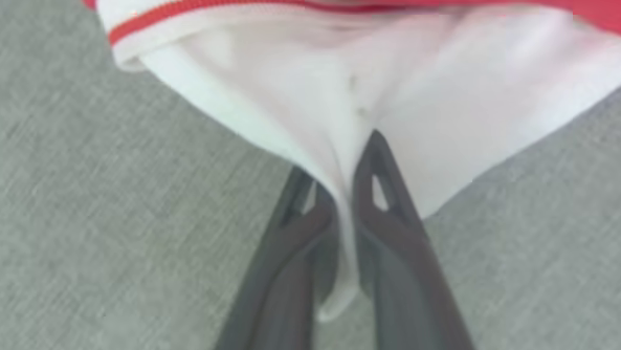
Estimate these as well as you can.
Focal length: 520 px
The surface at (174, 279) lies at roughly 17.8 cm from the camera.
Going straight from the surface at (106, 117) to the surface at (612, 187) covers 16.5 cm.
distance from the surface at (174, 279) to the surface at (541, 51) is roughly 13.5 cm
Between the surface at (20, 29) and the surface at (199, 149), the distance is 7.6 cm.
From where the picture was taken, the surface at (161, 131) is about 17.2 cm away.
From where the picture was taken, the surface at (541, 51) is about 13.0 cm away.
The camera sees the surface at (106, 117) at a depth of 17.5 cm.
